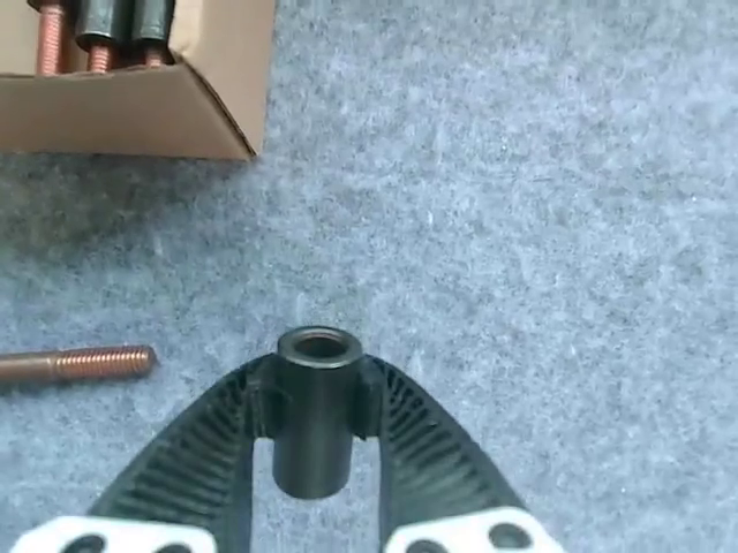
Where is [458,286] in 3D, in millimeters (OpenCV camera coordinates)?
(27, 3, 174)

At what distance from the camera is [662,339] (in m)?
0.17

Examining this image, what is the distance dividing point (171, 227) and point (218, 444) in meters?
0.11

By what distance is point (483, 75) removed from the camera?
0.593 feet

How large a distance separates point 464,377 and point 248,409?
85mm

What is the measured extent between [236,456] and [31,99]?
109 millimetres

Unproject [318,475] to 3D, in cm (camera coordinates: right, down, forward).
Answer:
(-1.3, 4.5, 11.7)

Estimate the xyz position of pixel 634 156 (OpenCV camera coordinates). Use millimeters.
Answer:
(86, -41, 176)

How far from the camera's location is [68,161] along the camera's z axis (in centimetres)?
18.6

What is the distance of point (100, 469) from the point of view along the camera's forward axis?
17.2 cm

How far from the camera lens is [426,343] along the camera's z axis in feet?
0.57

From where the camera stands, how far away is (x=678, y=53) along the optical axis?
0.17 metres

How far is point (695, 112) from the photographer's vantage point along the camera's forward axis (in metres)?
0.17

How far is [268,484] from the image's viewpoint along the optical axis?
0.17 m

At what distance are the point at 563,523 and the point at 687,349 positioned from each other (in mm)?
68

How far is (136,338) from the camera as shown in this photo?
17.7 centimetres

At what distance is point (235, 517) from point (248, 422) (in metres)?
0.02

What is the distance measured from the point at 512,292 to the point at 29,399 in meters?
0.17
